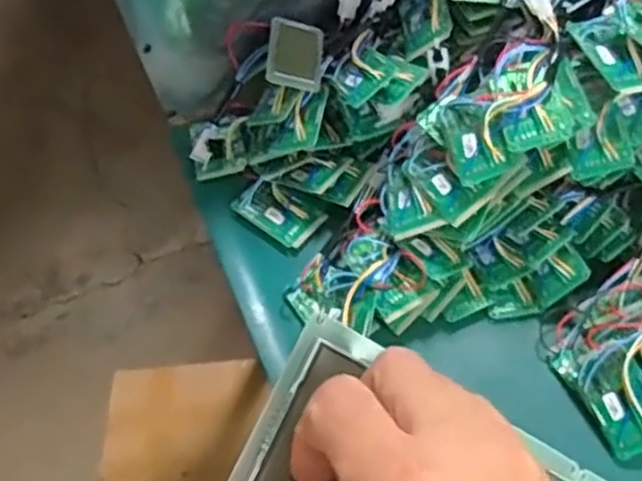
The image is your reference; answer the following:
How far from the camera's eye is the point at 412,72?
0.606 meters

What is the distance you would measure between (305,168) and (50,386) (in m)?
1.124

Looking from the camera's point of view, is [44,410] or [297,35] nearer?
[297,35]

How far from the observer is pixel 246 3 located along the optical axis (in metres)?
0.747

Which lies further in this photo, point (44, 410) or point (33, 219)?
point (33, 219)

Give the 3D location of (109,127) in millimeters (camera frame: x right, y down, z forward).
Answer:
(-480, -259, 1654)

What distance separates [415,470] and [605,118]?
0.455 meters

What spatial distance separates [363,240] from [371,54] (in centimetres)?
16.7

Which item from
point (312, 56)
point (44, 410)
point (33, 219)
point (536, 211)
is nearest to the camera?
point (536, 211)

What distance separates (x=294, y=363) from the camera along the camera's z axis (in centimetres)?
23.4

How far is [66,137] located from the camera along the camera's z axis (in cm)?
171.0

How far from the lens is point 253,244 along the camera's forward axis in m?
0.667

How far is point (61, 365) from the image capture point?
1582mm

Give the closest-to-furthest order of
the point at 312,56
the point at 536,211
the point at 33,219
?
the point at 536,211 < the point at 312,56 < the point at 33,219

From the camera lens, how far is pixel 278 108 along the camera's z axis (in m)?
0.640

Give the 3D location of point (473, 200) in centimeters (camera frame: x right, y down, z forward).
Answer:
(12.2, -3.2, 55.5)

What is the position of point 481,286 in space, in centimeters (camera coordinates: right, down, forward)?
(13.8, 3.9, 60.1)

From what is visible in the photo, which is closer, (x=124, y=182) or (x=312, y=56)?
(x=312, y=56)

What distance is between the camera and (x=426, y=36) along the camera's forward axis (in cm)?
63.8

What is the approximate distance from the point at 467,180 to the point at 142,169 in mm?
1177

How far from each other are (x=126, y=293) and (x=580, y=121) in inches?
49.86

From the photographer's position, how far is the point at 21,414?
1536 millimetres

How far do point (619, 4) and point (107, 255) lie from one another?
1.299 m
